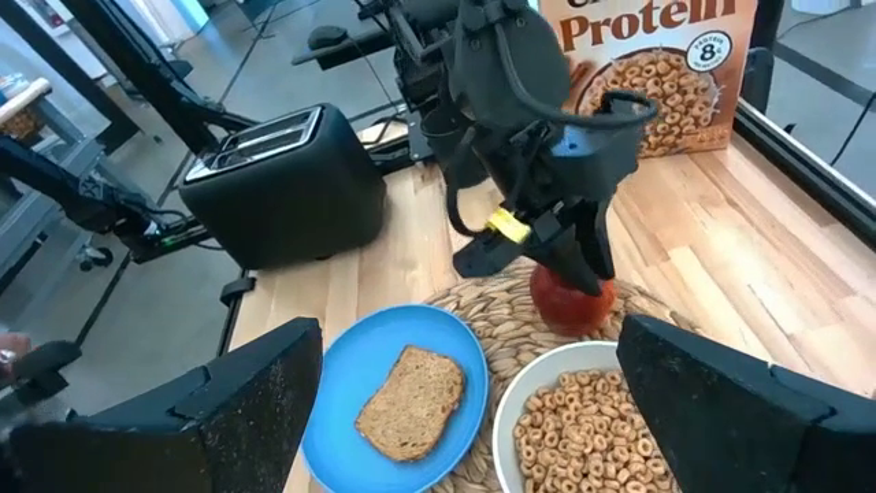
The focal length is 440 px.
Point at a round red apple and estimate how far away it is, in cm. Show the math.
Pixel: (571, 303)
Edges: (532, 296), (610, 312)
Apparent span = √((610 - 532)² + (312 - 296)²) = 80 px
Real span ≈ 7.0 cm
Depth = focal length · real span / apparent span = 440 · 7.0 / 80 = 38.5 cm
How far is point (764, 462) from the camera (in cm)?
6.6
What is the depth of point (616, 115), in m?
0.271
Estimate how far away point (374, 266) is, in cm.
61.8
